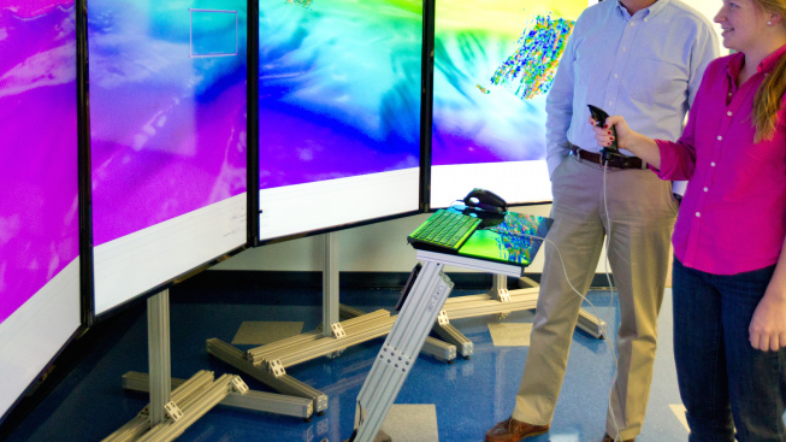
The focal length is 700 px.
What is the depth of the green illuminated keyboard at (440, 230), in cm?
167.8
